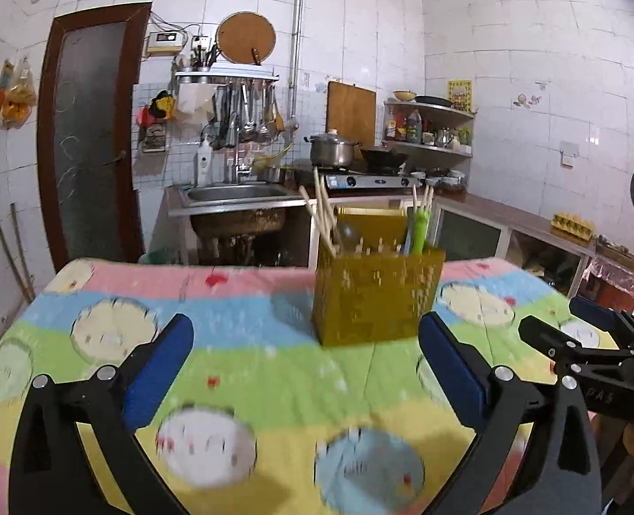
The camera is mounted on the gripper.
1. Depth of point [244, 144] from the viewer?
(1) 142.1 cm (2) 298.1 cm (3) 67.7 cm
(1)
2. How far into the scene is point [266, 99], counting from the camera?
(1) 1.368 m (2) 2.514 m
(1)
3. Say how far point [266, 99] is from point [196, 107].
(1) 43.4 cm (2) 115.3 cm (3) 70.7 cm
(1)
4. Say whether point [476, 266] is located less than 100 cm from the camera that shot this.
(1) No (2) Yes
(2)
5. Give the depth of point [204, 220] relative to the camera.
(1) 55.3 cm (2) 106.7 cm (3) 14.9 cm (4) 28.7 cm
(2)
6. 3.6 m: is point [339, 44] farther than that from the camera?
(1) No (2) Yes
(1)
